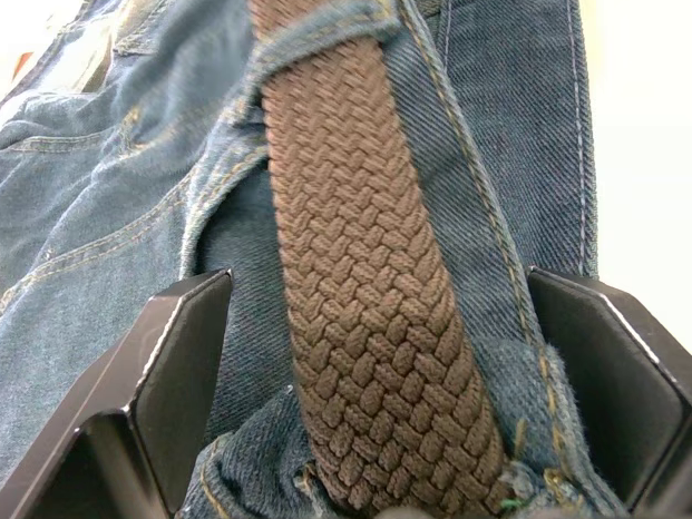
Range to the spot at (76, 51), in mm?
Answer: Close to 385 mm.
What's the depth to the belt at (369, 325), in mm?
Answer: Maybe 80 mm.
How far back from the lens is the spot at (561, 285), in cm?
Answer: That's 9.0 cm.
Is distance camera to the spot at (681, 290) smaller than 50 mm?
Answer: No.
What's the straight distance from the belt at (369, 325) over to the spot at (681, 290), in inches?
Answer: That's roughly 2.4 in.
